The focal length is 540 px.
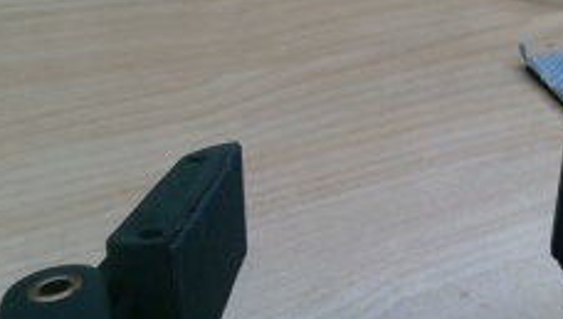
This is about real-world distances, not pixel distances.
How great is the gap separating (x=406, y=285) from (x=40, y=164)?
0.135 m

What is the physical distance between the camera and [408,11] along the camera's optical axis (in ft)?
0.866

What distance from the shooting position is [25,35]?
0.260 metres

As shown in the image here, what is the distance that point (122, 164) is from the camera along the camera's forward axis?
0.201 m

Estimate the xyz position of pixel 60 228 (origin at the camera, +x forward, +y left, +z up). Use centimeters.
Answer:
(18.3, 7.0, -2.2)

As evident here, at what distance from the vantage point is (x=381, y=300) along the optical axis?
0.157m

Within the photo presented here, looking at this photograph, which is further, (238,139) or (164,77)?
(164,77)

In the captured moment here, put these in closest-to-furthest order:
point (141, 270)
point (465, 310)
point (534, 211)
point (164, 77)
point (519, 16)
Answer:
point (141, 270) → point (465, 310) → point (534, 211) → point (164, 77) → point (519, 16)

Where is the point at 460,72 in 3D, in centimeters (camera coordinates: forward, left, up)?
(22.8, -7.9, 3.8)

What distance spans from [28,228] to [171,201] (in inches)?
4.82

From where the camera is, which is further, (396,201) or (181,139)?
(181,139)

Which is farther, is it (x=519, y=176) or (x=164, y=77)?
(x=164, y=77)

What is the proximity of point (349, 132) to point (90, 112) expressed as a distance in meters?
0.102

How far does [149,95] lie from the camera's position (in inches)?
8.96

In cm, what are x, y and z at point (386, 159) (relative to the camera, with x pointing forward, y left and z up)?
(19.5, -3.9, 0.0)

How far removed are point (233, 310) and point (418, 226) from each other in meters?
0.065

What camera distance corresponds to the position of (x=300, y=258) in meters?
0.169

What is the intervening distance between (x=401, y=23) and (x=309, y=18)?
0.147ft

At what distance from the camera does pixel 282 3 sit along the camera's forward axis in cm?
27.3

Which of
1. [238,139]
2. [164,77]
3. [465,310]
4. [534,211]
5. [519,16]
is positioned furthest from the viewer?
[519,16]

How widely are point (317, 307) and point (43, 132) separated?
0.417 feet

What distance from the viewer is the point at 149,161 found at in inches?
7.92

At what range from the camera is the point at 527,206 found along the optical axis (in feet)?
0.579
